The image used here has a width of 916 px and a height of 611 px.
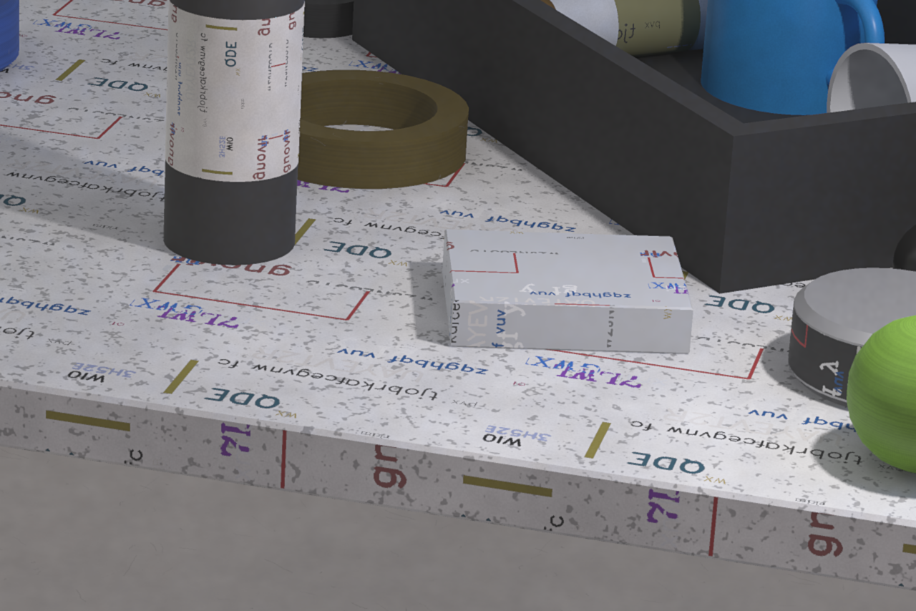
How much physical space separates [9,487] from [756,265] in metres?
1.533

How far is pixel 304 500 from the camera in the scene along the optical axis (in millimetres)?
2971

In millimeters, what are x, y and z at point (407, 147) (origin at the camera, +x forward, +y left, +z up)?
(1625, 24, 75)

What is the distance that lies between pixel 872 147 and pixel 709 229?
0.084 meters

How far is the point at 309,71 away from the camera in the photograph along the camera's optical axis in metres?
1.784

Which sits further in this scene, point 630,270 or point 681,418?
point 630,270

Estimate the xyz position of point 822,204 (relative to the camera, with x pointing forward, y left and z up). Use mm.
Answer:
(1537, -164, 45)

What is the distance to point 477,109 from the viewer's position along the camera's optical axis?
1716 millimetres

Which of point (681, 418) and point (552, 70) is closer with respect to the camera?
point (681, 418)

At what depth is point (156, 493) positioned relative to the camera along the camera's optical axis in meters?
2.968

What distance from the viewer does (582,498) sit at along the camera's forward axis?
4.437 ft

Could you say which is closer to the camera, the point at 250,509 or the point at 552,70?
the point at 552,70

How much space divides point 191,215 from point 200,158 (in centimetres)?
2.8

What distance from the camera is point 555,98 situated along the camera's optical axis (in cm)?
164.1

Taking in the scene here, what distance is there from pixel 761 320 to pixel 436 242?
0.161m

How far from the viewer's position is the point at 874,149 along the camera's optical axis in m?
1.540

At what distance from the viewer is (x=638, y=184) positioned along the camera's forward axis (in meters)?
1.581
